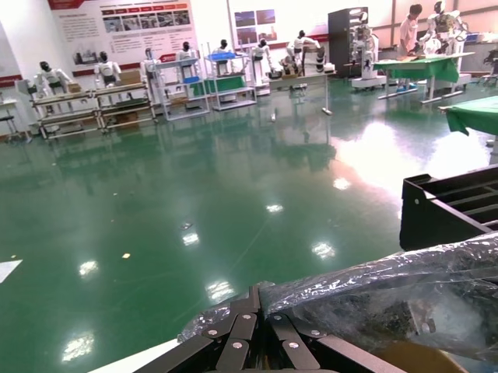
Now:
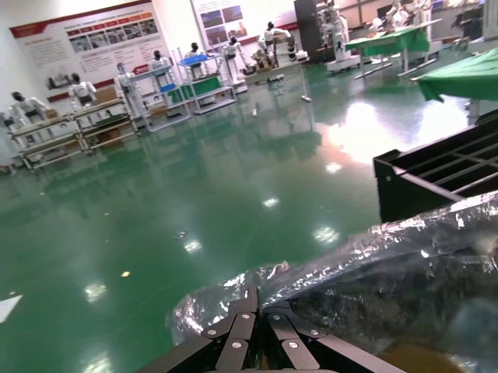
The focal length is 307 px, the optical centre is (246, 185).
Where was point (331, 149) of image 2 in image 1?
[344, 165]
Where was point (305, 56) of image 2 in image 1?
[332, 69]
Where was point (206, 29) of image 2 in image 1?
[238, 28]
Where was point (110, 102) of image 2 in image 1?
[132, 85]
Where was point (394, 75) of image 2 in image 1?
[417, 101]
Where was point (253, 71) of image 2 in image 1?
[278, 76]
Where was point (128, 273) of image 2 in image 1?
[128, 255]
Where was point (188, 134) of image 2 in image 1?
[204, 129]
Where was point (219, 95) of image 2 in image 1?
[240, 94]
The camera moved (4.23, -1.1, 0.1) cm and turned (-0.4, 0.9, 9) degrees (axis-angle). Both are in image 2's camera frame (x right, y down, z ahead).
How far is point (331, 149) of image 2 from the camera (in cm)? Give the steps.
In image 1: (344, 165)
Lens distortion: small
Corrected for the turn = (344, 165) rotated by (0.4, -0.9, -9) degrees = (334, 148)
Parallax in x = 334 - 331 = 3 px, too small to triangulate
Depth by eye ~ 300.3 cm
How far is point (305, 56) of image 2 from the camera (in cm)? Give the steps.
In image 1: (332, 69)
Lens distortion: small
Corrected for the turn = (332, 69) rotated by (0.4, -0.9, -9) degrees = (308, 55)
Parallax in x = 308 - 305 = 3 px, too small to triangulate
Depth by eye ~ 463.5 cm
